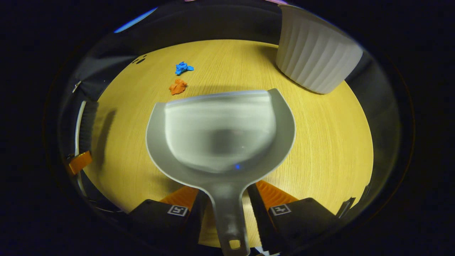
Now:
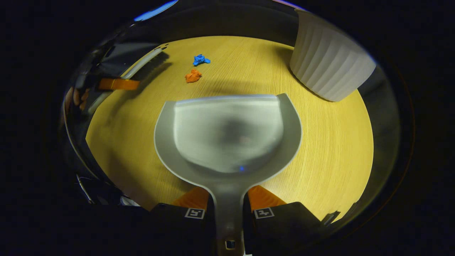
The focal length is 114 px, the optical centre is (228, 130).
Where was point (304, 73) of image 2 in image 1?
[293, 70]
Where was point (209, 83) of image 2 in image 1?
[198, 91]
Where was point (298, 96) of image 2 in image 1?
[291, 94]
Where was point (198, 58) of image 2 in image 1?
[181, 66]
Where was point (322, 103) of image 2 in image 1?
[314, 97]
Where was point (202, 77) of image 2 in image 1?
[187, 87]
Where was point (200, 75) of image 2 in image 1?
[186, 85]
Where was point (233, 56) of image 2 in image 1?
[217, 60]
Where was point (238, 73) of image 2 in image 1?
[225, 77]
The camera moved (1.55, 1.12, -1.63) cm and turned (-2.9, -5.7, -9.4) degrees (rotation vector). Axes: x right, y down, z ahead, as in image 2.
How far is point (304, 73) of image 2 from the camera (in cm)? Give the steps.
Match in image 1: (293, 70)
Lens distortion: too large to triangulate
Depth by eye ~ 17.7 cm
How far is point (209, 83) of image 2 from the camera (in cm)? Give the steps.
Match in image 1: (198, 91)
Lens distortion: too large to triangulate
Depth by eye ~ 22.0 cm
